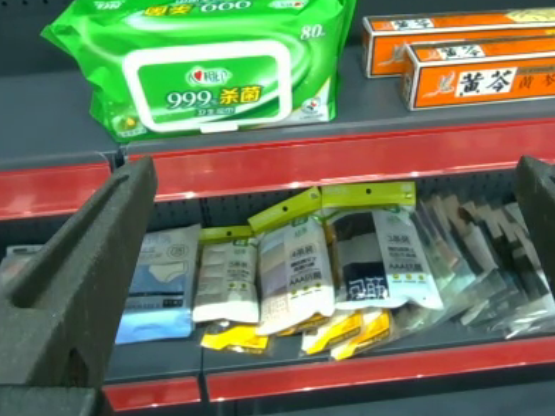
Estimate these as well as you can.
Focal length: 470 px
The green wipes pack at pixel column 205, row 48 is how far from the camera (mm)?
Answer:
About 311 millimeters
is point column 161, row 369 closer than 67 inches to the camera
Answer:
Yes
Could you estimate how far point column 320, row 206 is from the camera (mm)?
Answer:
About 796 millimeters
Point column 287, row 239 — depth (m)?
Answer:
About 0.774 meters
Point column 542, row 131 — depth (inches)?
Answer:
About 15.6 inches
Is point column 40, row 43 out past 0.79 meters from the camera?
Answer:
No
